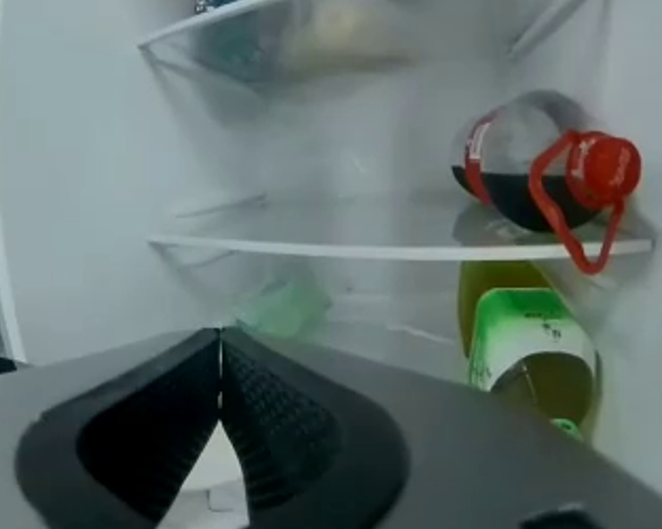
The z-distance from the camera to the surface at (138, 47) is 222 millimetres.
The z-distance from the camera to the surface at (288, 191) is 533 millimetres.
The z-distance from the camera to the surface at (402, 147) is 480 millimetres.
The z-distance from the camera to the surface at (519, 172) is 213 millimetres.
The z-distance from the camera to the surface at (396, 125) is 471 millimetres.
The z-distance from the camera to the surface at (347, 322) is 542 millimetres.
